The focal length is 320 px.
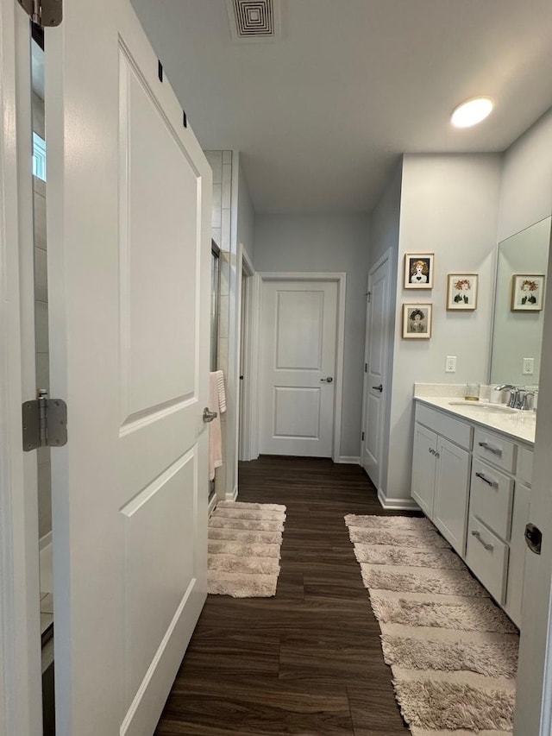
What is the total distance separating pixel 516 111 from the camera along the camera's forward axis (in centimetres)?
193

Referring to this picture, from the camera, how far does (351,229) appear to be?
11.2 ft

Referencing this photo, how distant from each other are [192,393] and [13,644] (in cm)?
83

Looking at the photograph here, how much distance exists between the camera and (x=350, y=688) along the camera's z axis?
1150mm

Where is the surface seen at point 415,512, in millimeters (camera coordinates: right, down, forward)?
(1066, 1102, 2480)

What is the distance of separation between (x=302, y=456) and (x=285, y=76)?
322 centimetres

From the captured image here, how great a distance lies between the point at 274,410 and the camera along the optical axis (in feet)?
12.1

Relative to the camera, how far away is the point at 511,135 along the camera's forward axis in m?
2.12

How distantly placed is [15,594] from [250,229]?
10.4ft

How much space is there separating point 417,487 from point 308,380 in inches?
64.0

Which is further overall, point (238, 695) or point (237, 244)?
point (237, 244)

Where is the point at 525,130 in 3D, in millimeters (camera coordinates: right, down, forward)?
(1600, -1519, 2076)

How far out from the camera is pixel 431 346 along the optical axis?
2451 millimetres

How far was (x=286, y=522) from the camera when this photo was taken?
7.37ft

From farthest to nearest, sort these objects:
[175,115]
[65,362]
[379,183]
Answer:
[379,183]
[175,115]
[65,362]

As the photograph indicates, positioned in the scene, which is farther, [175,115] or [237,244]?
[237,244]

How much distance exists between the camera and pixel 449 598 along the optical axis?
1.56 meters

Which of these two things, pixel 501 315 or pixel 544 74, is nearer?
pixel 544 74

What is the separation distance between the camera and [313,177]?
275 centimetres

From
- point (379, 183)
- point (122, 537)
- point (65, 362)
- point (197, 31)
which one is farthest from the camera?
point (379, 183)

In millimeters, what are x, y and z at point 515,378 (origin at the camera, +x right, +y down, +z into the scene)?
(1579, 68, 2139)

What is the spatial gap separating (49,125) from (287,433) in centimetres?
339

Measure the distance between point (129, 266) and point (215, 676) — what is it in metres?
1.42
